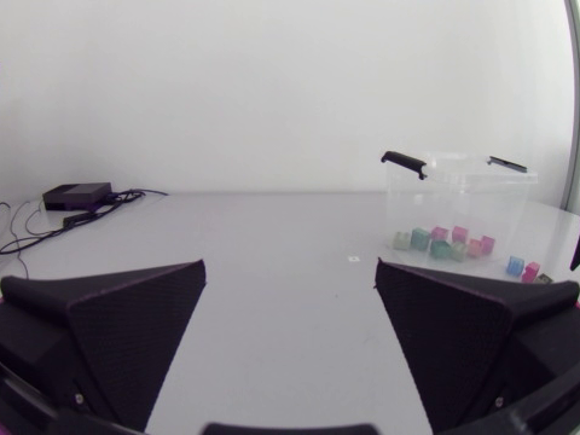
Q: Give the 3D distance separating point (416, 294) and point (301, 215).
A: Around 57.5 centimetres, point to point.
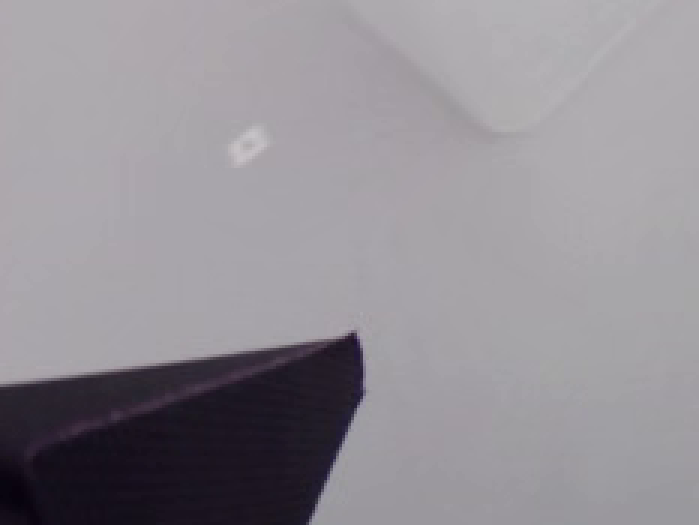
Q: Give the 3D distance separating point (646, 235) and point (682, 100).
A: Around 5.8 centimetres, point to point.
